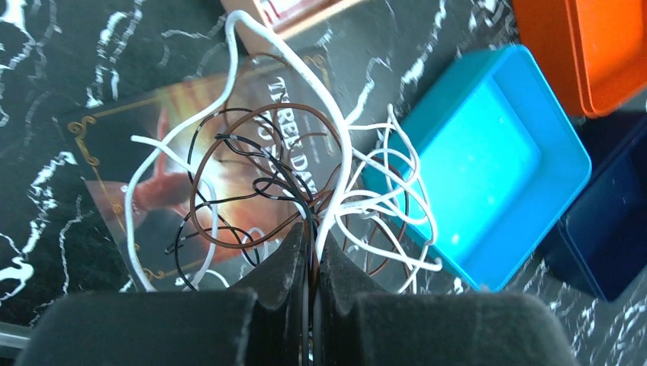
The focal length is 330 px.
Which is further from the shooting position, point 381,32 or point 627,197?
point 627,197

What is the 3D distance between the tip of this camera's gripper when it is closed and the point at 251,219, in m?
0.15

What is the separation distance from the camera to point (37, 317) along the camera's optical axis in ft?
0.86

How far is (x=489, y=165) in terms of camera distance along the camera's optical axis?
1.219ft

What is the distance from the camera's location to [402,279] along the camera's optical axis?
1.217 ft

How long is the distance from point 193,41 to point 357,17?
5.50 inches

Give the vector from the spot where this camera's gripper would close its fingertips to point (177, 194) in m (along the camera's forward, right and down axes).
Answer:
(0.113, -0.109, -0.011)

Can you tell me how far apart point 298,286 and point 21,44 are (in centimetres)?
26.8

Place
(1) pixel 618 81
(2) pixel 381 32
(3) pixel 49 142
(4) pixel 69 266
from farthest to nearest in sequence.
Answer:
(1) pixel 618 81, (2) pixel 381 32, (4) pixel 69 266, (3) pixel 49 142

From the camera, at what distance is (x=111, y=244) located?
26.5cm

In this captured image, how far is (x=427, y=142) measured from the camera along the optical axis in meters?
0.28

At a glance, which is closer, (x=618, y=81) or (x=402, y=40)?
(x=402, y=40)

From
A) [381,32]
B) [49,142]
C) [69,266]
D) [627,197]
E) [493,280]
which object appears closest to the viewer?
[49,142]

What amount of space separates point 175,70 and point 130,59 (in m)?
0.03

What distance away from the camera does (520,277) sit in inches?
17.23

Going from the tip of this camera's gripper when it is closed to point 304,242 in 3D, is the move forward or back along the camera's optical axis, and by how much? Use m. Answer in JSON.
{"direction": "back", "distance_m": 0.039}

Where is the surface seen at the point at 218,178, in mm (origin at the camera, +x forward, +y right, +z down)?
(270, -81, -7)

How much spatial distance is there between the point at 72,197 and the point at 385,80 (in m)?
0.28

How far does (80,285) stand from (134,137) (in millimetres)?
132

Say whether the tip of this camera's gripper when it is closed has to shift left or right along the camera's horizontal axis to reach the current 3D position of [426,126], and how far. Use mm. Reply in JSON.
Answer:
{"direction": "right", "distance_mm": 98}

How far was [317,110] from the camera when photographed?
0.929 feet

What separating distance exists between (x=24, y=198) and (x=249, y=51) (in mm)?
200

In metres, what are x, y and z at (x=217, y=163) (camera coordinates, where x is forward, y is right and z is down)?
(0.268, -0.082, -0.018)

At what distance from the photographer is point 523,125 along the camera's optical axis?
372mm

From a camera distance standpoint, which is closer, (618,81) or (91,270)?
(91,270)

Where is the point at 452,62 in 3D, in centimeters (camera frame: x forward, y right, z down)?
(32.7, 13.4, -12.3)

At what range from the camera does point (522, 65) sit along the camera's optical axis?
0.30 meters
